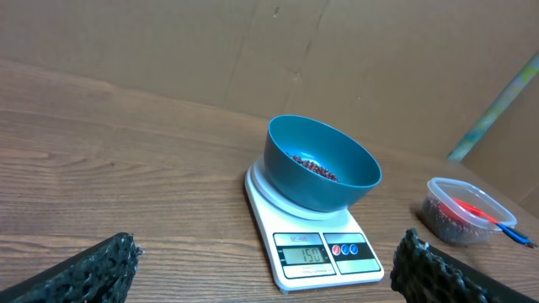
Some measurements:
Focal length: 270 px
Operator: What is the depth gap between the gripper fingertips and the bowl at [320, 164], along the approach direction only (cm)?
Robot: That'd be 32.7 centimeters.
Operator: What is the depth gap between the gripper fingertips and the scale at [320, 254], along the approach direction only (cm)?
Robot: That'd be 16.7 centimeters.
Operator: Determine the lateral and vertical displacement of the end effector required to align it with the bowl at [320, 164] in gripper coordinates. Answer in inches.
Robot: It's 3.2 inches to the right and 5.7 inches down in the gripper's frame.
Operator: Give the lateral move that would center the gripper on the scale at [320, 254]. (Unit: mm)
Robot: Something like 59 millimeters to the right.
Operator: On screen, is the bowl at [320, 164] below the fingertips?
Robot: No.
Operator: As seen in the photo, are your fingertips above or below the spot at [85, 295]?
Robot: In the photo, the fingertips are above the spot at [85, 295].
